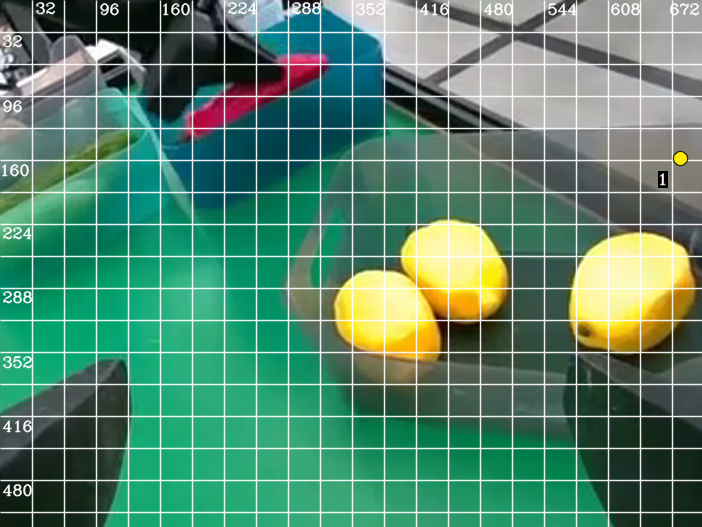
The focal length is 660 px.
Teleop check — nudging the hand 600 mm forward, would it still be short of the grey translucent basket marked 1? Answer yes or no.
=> No.
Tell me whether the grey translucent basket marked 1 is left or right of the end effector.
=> right
